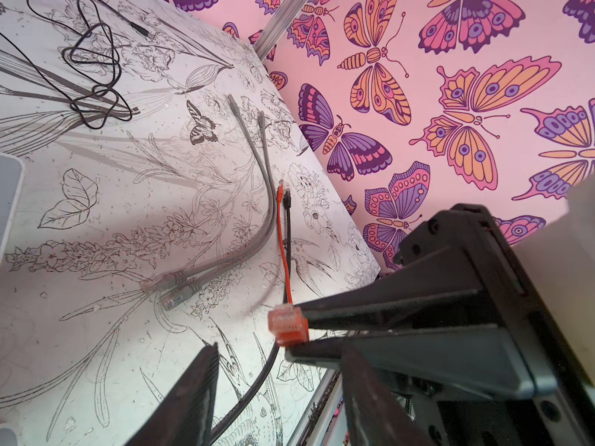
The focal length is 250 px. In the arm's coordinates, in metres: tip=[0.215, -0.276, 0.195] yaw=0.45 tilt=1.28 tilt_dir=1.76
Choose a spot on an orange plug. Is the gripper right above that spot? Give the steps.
Orange plug: at (287, 321)
Spot straight below the gripper: (121, 411)
Error right in the image ≈ -0.003 m
Error up in the image ≈ 0.012 m
Image right, in the arm's axes = (cos(yaw), sin(yaw)) = (cos(0.45), sin(0.45)) = (0.900, 0.435)
Image up, in the arm's axes = (-sin(yaw), cos(yaw)) = (-0.435, 0.900)
Move = error right · image right + error up · image up = -0.003 · (0.900, 0.435) + 0.012 · (-0.435, 0.900) = (-0.008, 0.009) m
Goal = tip + move = (0.215, -0.276) + (-0.008, 0.009) = (0.207, -0.267) m
Length of the move = √((-0.008)² + 0.009²) = 0.012 m
Lined up (within 0.02 m)? 0.012 < 0.02, so yes
